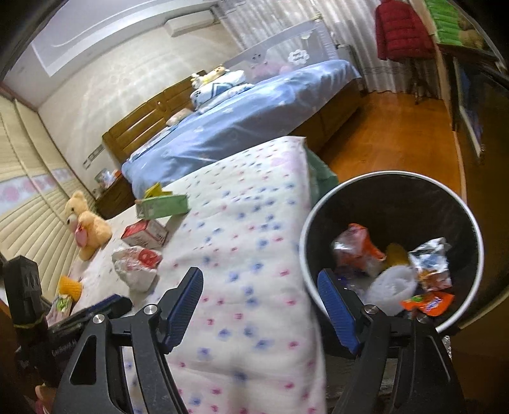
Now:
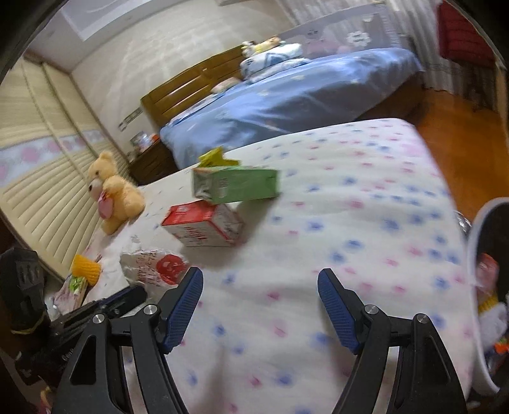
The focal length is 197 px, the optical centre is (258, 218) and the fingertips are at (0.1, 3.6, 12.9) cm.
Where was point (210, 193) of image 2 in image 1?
[144, 214]
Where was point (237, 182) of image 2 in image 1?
[159, 205]
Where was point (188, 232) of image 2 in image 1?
[137, 241]
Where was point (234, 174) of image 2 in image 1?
[157, 201]
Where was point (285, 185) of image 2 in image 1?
[193, 204]
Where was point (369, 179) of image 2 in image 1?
[239, 189]
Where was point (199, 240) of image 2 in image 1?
[144, 246]
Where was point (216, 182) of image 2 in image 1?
[146, 206]
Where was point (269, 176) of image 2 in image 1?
[181, 199]
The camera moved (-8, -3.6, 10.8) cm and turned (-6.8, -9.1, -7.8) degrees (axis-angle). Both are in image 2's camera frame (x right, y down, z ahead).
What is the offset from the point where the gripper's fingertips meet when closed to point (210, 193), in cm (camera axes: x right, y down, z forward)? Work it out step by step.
Match in image 1: (144, 214)
Lens distortion: too large to triangulate
Depth ≈ 16.5 cm
Right of the camera ≈ -4.2 cm
Down from the camera ≈ -2.2 cm
From the fingertips = (right, down, depth) - fingertips = (-4.2, -2.2, 16.5) - (0.1, 3.6, 12.9) = (-4.3, -5.8, 3.6) cm
Would closing now pinch that exact spot? no
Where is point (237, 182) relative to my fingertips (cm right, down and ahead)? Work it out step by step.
Match in image 1: (159, 205)
Lens distortion: too large to triangulate
Depth ≈ 17.4 cm
Right of the camera = (x - centre x) × depth / focal length = (237 - 258) × 17.4 / 197 = -1.9 cm
Down from the camera = (y - centre y) × depth / focal length = (182 - 218) × 17.4 / 197 = -3.2 cm
From the fingertips = (right, down, depth) - fingertips = (-1.9, -3.2, 17.4) - (0.1, 3.6, 12.9) = (-2.0, -6.8, 4.5) cm
Would closing now pinch that exact spot? no
